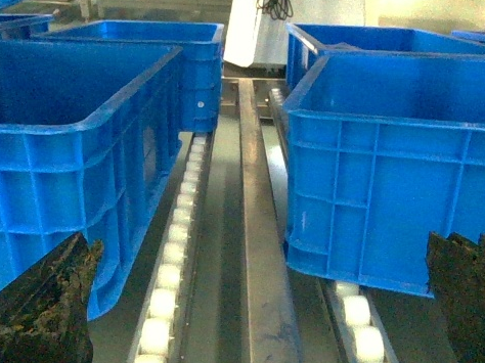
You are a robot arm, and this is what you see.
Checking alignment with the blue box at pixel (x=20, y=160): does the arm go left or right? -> Left
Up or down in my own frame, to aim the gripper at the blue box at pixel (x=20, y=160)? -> Down
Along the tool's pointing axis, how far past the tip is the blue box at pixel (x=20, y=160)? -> About 6.2 in
